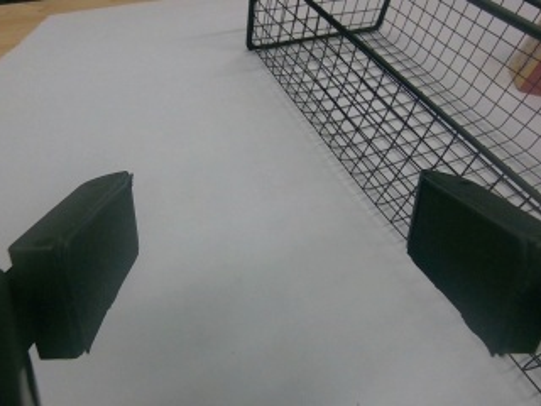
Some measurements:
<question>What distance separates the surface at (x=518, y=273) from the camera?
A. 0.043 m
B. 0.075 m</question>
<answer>B.</answer>
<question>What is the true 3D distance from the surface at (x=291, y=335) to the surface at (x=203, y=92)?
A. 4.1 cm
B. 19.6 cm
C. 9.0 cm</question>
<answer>B.</answer>
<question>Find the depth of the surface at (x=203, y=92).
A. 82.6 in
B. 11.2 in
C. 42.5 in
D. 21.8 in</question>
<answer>B.</answer>
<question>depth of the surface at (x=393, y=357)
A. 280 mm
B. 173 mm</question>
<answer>B.</answer>
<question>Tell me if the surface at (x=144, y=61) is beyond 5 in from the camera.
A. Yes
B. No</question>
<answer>A.</answer>
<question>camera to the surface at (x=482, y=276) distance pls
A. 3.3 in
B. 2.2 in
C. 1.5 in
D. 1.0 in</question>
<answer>A.</answer>
